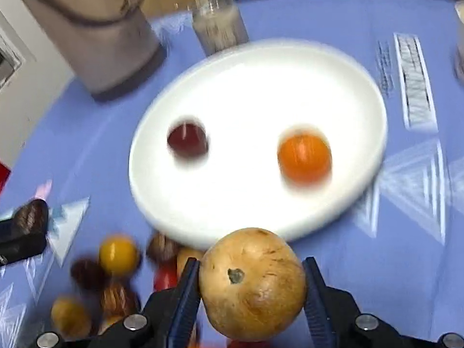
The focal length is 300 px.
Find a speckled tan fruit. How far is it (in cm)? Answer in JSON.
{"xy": [253, 279], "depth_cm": 9.8}
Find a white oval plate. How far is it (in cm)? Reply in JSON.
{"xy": [255, 91], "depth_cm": 33.5}
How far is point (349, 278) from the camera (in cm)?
20.9
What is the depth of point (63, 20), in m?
0.299
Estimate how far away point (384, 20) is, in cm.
35.8
